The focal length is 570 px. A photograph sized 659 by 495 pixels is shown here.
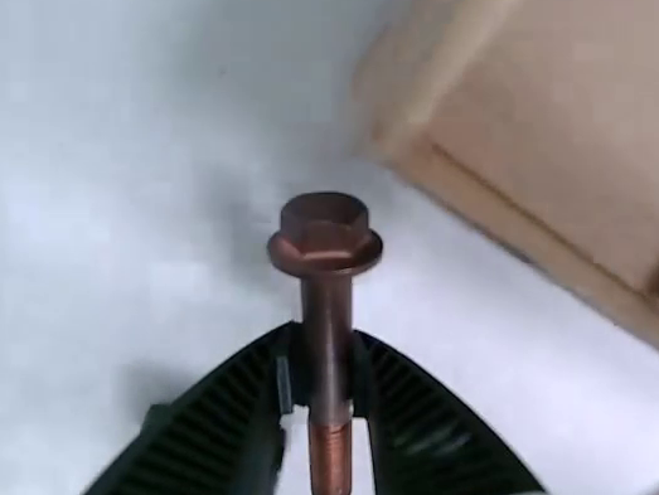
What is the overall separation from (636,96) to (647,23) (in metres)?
0.01

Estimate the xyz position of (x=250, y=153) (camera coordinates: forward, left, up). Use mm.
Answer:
(123, 17, 20)

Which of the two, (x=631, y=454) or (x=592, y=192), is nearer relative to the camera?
(x=592, y=192)

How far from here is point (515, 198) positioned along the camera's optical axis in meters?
0.13

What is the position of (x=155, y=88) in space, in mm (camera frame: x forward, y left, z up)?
(118, 35, 32)

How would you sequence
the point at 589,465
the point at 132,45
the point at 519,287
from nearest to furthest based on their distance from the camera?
1. the point at 132,45
2. the point at 519,287
3. the point at 589,465

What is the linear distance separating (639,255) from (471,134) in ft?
0.16

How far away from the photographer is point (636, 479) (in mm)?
159

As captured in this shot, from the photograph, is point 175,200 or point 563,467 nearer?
point 175,200

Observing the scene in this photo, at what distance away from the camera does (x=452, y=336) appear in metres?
0.14

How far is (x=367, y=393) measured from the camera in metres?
0.11

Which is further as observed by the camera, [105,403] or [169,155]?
[105,403]

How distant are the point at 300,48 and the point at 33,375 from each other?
0.337 feet

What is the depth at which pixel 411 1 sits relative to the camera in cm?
11.2

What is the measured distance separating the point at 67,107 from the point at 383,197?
68 mm

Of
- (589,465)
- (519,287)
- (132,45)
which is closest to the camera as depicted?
(132,45)

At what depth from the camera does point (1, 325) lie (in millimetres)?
139

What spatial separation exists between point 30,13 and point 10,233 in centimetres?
4.7

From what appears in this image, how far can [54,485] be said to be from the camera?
6.18 inches

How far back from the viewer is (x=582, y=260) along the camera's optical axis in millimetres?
131

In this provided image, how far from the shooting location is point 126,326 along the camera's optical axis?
0.457 ft

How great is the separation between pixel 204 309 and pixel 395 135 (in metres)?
0.06

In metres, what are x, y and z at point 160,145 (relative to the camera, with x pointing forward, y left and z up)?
(0.123, 0.036, 0.022)
